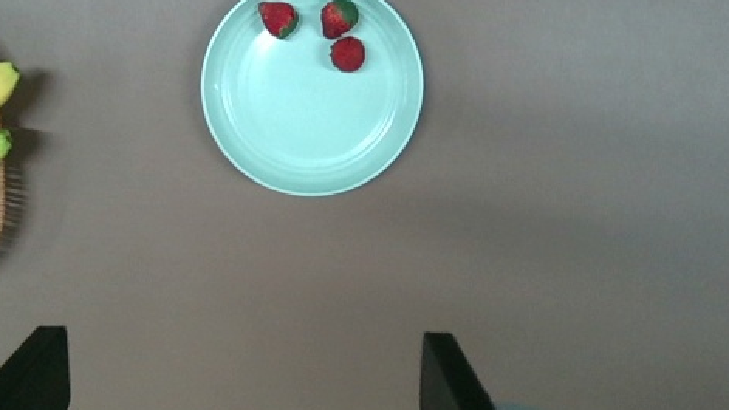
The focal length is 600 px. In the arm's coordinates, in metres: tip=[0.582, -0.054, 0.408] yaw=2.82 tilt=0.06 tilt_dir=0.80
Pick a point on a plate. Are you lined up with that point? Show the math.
Plate: pixel (302, 118)
Going straight down, the gripper lands at: (283, 146)
Offset right in the picture ≈ 0.018 m
Offset up in the picture ≈ 0.026 m
Picture right, in the arm's axes = (cos(yaw), sin(yaw)) = (cos(2.82), sin(2.82)) = (-0.949, 0.316)
Picture up, in the arm's axes = (-sin(yaw), cos(yaw)) = (-0.316, -0.949)
Move = offset right × picture right + offset up × picture up = 0.018 × (-0.949, 0.316) + 0.026 × (-0.316, -0.949) = (-0.025, -0.019) m
Goal = tip + move = (0.582, -0.054) + (-0.025, -0.019) = (0.557, -0.073) m
Length of the move = √((-0.025)² + (-0.019)²) = 0.031 m
Lined up (within 0.02 m)? 0.031 ≥ 0.02, so no
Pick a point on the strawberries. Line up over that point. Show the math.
Strawberries: pixel (339, 17)
Going straight down, the gripper lands at: (283, 146)
Offset right in the picture ≈ 0.051 m
Offset up in the picture ≈ 0.116 m
Picture right, in the arm's axes = (cos(yaw), sin(yaw)) = (cos(2.82), sin(2.82)) = (-0.949, 0.316)
Picture up, in the arm's axes = (-sin(yaw), cos(yaw)) = (-0.316, -0.949)
Move = offset right × picture right + offset up × picture up = 0.051 × (-0.949, 0.316) + 0.116 × (-0.316, -0.949) = (-0.085, -0.094) m
Goal = tip + move = (0.582, -0.054) + (-0.085, -0.094) = (0.497, -0.148) m
Length of the move = √((-0.085)² + (-0.094)²) = 0.127 m
Lined up already (within 0.02 m)? 0.127 ≥ 0.02, so no
